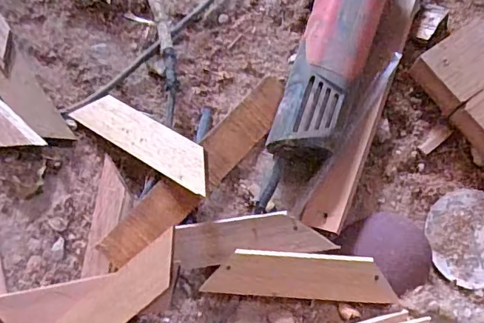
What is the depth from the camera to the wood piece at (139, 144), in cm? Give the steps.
Opposite edges: (69, 113), (205, 196)
True size across the view ≈ 13.8 cm
Size in the image = √((205 − 69)² + (196 − 113)²) = 159 px
Focal length ≈ 480 px
Distance = focal length × true size ÷ size in the image = 480 × 13.8 ÷ 159 = 41.7 cm
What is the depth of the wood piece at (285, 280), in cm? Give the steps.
Opposite edges: (203, 283), (397, 296)
True size across the view ≈ 15.9 cm
Size in the image = √((397 − 203)² + (296 − 283)²) = 194 px
Distance = focal length × true size ÷ size in the image = 480 × 15.9 ÷ 194 = 39.3 cm
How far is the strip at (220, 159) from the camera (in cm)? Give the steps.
Opposite edges: (283, 86), (108, 261)
True size across the view ≈ 21.4 cm
Size in the image = √((283 − 108)² + (261 − 86)²) = 247 px
Distance = focal length × true size ÷ size in the image = 480 × 21.4 ÷ 247 = 41.6 cm
